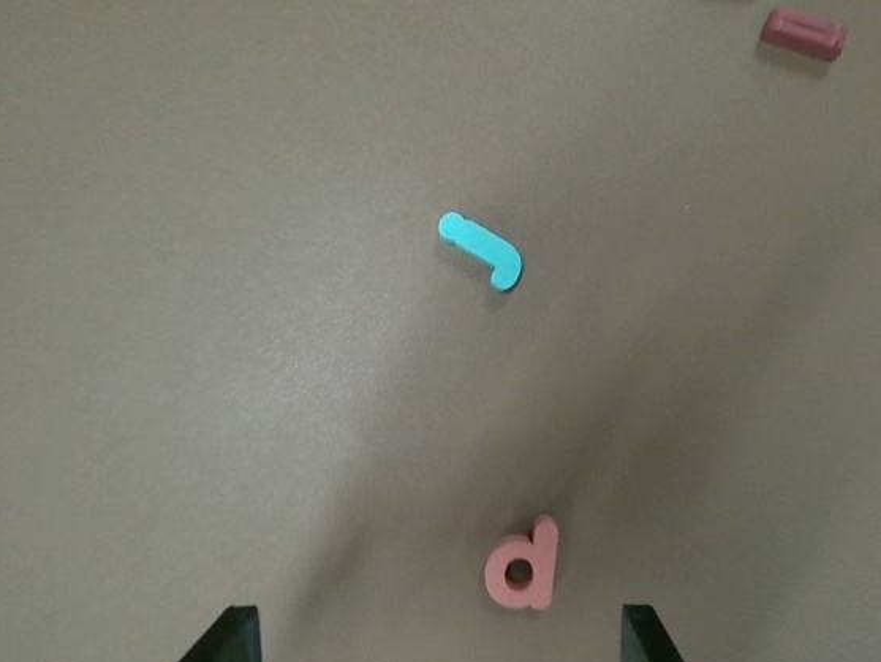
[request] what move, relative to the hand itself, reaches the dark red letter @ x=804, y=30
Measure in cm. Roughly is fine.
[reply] In gripper coordinates, the offset from the fingertips to the dark red letter @ x=804, y=30 is 13 centimeters to the right, 18 centimeters up and 7 centimeters forward.
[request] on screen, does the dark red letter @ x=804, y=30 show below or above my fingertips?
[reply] The dark red letter @ x=804, y=30 appears above the fingertips in the 2D image.
